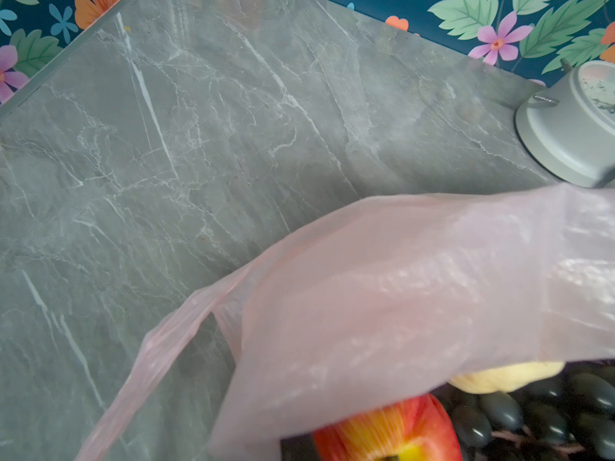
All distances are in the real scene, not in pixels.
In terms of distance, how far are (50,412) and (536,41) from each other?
590 mm

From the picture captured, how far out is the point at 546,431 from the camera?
0.145 m

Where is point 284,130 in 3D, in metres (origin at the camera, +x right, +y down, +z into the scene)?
(-0.024, -0.088, 0.244)

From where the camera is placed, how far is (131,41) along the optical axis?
0.244 metres

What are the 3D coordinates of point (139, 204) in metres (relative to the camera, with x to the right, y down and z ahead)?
(-0.128, -0.018, 0.184)

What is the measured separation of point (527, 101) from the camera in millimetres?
322

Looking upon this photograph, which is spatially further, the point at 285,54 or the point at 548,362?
the point at 285,54

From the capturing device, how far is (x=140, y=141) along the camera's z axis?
0.671 ft

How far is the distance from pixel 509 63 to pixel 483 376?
16.44 inches

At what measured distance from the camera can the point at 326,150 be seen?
24.6 cm

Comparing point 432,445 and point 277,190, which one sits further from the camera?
point 277,190

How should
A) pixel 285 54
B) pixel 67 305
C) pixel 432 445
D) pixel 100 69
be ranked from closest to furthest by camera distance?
pixel 432 445, pixel 67 305, pixel 100 69, pixel 285 54

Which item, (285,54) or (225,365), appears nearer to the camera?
(225,365)

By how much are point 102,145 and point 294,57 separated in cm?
21.2

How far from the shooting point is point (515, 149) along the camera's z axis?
1.005 ft

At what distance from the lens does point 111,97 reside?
21.4 cm

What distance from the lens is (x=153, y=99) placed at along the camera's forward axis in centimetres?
22.4

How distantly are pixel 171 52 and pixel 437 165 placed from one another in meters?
0.288

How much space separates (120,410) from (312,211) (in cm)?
17.6

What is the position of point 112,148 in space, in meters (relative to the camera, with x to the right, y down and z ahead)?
(-0.160, -0.063, 0.197)

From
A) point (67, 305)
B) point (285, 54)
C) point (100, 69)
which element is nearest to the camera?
point (67, 305)

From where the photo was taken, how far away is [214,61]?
0.259 metres

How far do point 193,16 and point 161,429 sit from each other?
1.188 feet
